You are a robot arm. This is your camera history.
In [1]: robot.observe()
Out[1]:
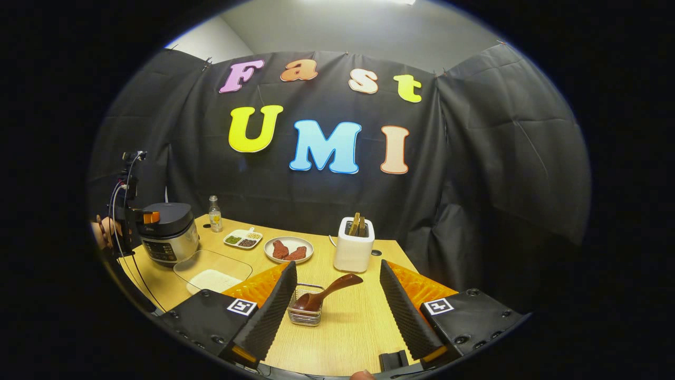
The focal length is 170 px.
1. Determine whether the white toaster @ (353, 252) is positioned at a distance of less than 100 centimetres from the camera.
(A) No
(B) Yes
(B)
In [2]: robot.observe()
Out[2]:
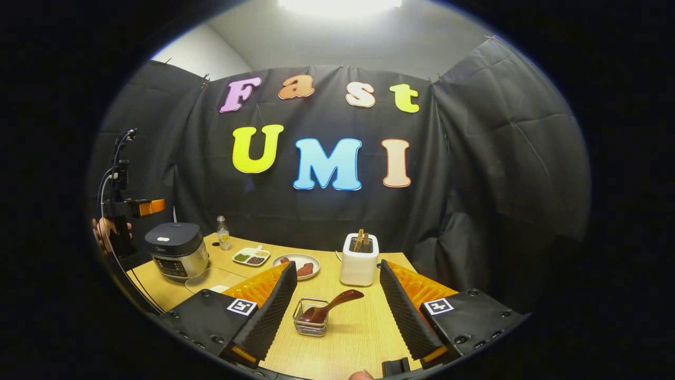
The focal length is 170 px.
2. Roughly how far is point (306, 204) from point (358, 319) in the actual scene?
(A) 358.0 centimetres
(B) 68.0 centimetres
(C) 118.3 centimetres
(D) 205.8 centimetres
(B)
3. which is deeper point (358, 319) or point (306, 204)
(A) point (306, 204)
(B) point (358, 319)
(A)
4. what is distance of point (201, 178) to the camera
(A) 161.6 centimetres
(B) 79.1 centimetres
(B)
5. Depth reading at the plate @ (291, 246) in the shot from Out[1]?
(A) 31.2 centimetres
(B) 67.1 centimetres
(B)
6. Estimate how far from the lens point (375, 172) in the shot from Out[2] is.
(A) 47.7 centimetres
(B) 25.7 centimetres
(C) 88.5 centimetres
(C)
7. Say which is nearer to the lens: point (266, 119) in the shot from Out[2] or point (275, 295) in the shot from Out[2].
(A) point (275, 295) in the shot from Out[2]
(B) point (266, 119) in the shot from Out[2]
(A)
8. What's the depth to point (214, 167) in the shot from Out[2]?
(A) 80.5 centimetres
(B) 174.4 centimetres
(A)
